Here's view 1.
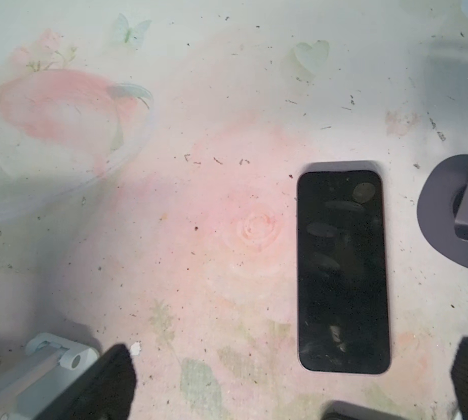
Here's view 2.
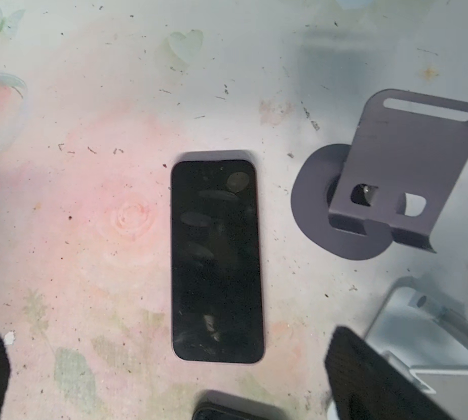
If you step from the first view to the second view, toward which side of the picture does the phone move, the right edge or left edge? left edge
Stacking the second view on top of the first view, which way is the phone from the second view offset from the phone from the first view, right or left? left
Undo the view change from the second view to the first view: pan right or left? right
